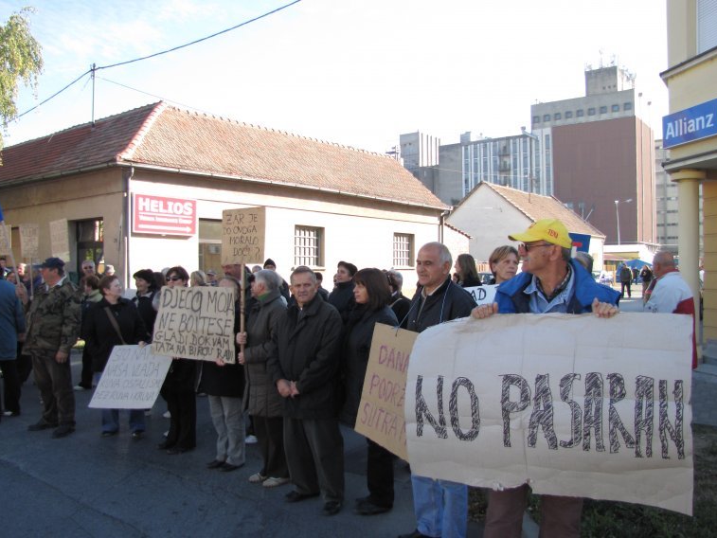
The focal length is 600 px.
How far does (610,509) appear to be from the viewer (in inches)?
175

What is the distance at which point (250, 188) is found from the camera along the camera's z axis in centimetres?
1889

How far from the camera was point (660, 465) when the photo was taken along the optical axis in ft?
9.24

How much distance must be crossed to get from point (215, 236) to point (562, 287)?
1606 centimetres

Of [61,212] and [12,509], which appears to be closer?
[12,509]

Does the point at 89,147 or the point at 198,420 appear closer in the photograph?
the point at 198,420

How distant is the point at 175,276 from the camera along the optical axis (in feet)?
22.5

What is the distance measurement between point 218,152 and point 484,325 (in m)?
17.0

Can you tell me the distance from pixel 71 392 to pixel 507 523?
5.95 meters

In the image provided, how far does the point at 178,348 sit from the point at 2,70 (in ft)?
45.6

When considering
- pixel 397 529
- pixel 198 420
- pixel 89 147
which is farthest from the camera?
pixel 89 147

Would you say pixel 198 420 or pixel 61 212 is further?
pixel 61 212

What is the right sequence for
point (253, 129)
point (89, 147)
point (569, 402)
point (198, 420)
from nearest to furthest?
1. point (569, 402)
2. point (198, 420)
3. point (89, 147)
4. point (253, 129)

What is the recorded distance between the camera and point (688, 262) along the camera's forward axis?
37.6 feet

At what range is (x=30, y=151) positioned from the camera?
848 inches

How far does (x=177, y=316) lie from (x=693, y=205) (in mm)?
10052

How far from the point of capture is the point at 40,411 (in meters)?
8.29

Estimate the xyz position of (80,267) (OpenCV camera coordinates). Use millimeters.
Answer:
(-8510, -45, 18294)

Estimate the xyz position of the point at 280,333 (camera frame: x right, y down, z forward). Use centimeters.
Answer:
(-65, 54, 499)

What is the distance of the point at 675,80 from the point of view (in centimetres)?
1135

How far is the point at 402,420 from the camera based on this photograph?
3888 mm

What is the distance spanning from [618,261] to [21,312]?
57881 millimetres

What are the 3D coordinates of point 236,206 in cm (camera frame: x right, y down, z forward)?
(-374, -190, 1827)
